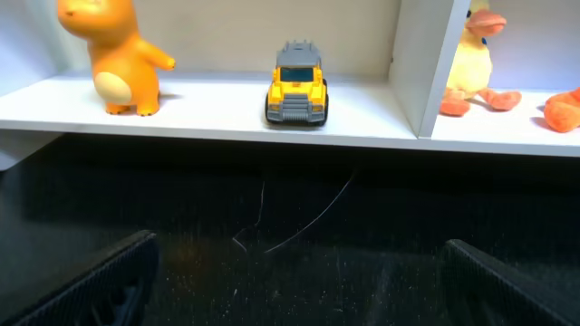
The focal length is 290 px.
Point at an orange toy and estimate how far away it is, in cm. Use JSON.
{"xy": [563, 105], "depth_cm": 27.7}
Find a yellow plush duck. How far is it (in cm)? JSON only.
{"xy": [468, 81], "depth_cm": 32.1}
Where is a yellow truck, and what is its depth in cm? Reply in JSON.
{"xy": [296, 99], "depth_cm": 27.5}
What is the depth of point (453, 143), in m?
0.280
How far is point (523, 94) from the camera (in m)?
0.373
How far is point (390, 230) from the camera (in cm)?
30.4
